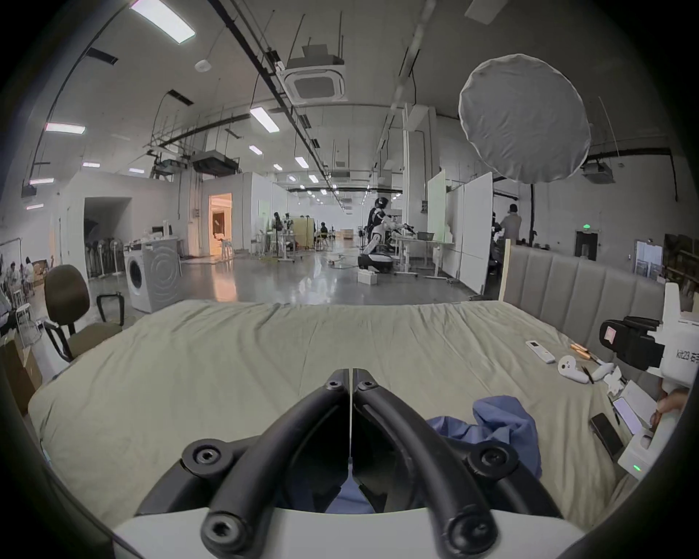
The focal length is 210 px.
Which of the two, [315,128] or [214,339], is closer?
[214,339]

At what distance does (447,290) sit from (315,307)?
268.5cm

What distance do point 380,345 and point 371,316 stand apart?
9.79 inches

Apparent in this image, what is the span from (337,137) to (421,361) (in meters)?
7.780

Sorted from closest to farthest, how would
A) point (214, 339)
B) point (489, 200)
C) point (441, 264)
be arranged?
point (214, 339), point (489, 200), point (441, 264)

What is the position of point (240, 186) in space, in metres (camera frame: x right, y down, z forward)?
(-3.715, -3.199, 5.929)

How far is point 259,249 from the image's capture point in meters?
6.364

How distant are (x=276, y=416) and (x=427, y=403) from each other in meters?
0.325

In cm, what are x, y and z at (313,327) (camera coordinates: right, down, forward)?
(-13.9, 17.9, 76.5)

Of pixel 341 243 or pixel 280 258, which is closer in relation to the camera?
pixel 280 258

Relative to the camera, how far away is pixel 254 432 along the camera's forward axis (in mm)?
296

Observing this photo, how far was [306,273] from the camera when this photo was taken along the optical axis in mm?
4119

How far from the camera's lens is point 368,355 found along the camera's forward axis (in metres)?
0.594

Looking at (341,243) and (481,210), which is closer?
(481,210)

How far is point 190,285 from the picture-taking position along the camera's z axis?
307.8 centimetres

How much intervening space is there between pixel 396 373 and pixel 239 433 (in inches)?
15.76

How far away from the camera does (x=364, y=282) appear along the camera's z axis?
3357 mm

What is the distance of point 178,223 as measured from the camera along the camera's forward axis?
536.7cm

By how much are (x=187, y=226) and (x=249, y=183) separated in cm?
261.0

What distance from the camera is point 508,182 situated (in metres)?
6.557

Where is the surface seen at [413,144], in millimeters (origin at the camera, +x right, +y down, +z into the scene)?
(1877, -4035, 5103)

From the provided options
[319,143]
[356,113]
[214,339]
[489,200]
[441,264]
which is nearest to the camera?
[214,339]

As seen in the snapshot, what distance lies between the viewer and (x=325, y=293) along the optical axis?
9.480ft
